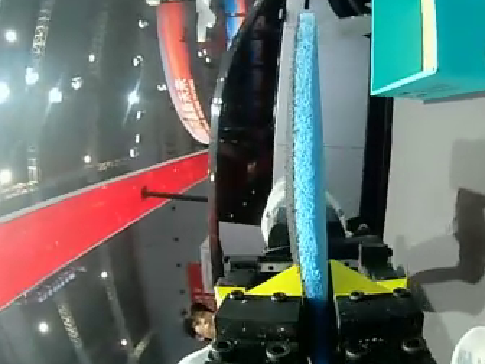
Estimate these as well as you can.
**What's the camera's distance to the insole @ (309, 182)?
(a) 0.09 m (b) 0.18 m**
(a)

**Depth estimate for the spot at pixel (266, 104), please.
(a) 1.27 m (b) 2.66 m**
(b)

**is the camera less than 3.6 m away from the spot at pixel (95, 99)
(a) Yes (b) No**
(b)

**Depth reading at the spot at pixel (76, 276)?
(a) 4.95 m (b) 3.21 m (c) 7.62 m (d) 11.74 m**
(a)

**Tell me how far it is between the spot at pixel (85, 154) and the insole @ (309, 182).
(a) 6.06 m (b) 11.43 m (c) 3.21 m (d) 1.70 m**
(a)

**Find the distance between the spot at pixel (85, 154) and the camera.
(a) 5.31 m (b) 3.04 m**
(a)

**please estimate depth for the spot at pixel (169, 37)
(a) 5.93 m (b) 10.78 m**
(a)

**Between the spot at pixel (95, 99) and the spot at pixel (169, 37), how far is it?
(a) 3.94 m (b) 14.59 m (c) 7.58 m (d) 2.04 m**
(d)

